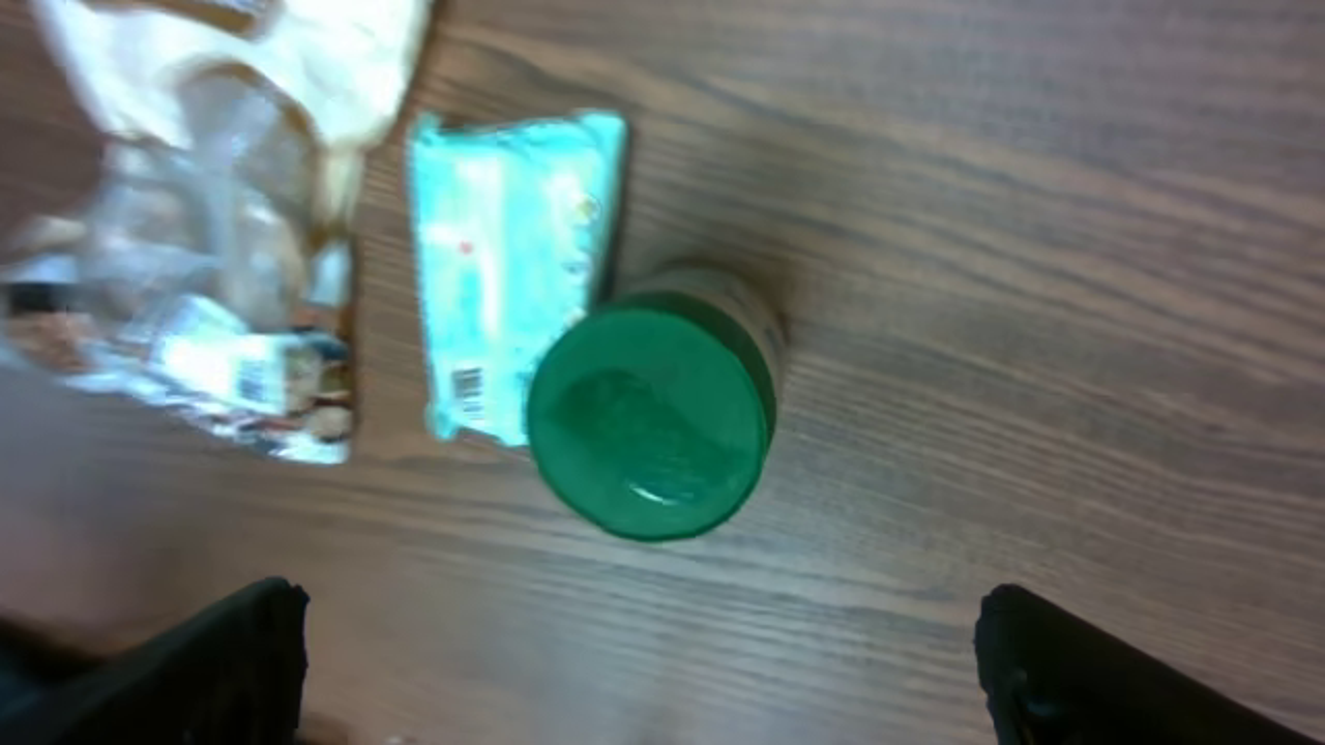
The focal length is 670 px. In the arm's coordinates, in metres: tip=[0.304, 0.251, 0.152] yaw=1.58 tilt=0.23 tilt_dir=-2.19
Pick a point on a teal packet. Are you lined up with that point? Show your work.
Teal packet: at (508, 270)
Spot straight below the gripper: (717, 422)
Error right in the image ≈ -0.080 m
Error up in the image ≈ 0.027 m
Image right, in the arm's axes = (cos(yaw), sin(yaw)) = (cos(1.58), sin(1.58)) = (-0.009, 1.000)
Image up, in the arm's axes = (-sin(yaw), cos(yaw)) = (-1.000, -0.009)
Move = error right * image right + error up * image up = -0.080 * (-0.009, 1.000) + 0.027 * (-1.000, -0.009) = (-0.026, -0.080) m
Goal = tip + move = (0.304, 0.251) + (-0.026, -0.080) = (0.278, 0.171) m
Length of the move = sqrt((-0.026)^2 + (-0.080)^2) = 0.084 m
Lined up (within 0.02 m)? 0.084 >= 0.02, so no
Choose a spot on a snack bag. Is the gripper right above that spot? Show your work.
Snack bag: at (187, 311)
Spot straight below the gripper: (717, 422)
Error right in the image ≈ -0.214 m
Error up in the image ≈ 0.007 m
Image right, in the arm's axes = (cos(yaw), sin(yaw)) = (cos(1.58), sin(1.58)) = (-0.009, 1.000)
Image up, in the arm's axes = (-sin(yaw), cos(yaw)) = (-1.000, -0.009)
Move = error right * image right + error up * image up = -0.214 * (-0.009, 1.000) + 0.007 * (-1.000, -0.009) = (-0.005, -0.214) m
Goal = tip + move = (0.304, 0.251) + (-0.005, -0.214) = (0.299, 0.037) m
Length of the move = sqrt((-0.005)^2 + (-0.214)^2) = 0.214 m
Lined up (within 0.02 m)? 0.214 >= 0.02, so no
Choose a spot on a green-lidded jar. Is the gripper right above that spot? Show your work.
Green-lidded jar: at (651, 421)
Spot straight below the gripper: (717, 422)
Error right in the image ≈ -0.017 m
Error up in the image ≈ -0.001 m
Image right, in the arm's axes = (cos(yaw), sin(yaw)) = (cos(1.58), sin(1.58)) = (-0.009, 1.000)
Image up, in the arm's axes = (-sin(yaw), cos(yaw)) = (-1.000, -0.009)
Move = error right * image right + error up * image up = -0.017 * (-0.009, 1.000) + (-0.001) * (-1.000, -0.009) = (0.001, -0.017) m
Goal = tip + move = (0.304, 0.251) + (0.001, -0.017) = (0.305, 0.234) m
Length of the move = sqrt(0.001^2 + (-0.017)^2) = 0.017 m
Lined up (within 0.02 m)? 0.017 < 0.02, so yes
